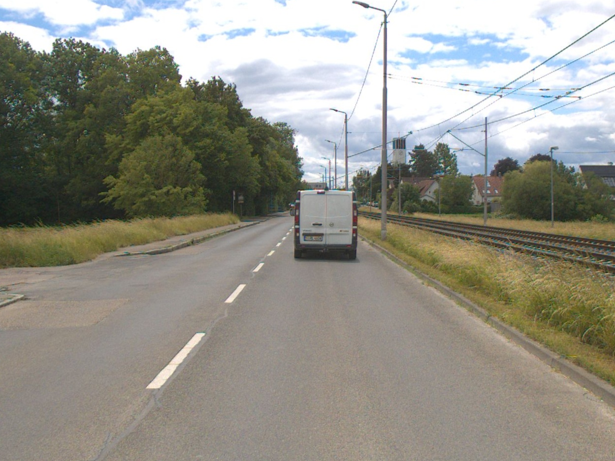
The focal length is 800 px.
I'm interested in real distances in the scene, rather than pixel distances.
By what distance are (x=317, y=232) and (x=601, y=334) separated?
14.2 meters

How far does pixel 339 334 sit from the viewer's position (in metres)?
9.63

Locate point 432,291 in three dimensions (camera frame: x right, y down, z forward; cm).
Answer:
(234, 108, 1485)

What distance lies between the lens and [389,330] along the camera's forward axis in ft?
33.0

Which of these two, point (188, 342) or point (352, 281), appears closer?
point (188, 342)

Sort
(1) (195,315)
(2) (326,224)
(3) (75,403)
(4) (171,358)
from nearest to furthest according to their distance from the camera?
(3) (75,403) < (4) (171,358) < (1) (195,315) < (2) (326,224)

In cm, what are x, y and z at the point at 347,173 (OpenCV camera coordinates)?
(327, -444, 6532)

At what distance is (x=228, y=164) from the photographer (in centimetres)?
7917

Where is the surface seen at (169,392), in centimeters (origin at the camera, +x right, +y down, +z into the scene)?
(-115, 129, 671)

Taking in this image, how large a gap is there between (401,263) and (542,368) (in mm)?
14202

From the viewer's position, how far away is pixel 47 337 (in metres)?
9.70

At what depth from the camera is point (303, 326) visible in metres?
10.3

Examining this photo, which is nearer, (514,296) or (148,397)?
(148,397)

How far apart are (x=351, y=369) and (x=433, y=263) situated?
12.5 m

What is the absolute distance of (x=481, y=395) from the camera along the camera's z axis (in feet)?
21.6

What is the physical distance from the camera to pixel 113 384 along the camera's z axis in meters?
6.92

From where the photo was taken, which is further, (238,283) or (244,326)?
(238,283)

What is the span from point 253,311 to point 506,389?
5.59 m

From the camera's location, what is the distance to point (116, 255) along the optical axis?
26071 mm

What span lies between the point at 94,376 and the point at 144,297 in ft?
21.5

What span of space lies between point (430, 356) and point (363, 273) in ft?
34.2

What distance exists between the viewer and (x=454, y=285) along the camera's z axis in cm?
1464

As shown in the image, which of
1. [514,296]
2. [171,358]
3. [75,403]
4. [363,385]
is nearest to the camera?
[75,403]
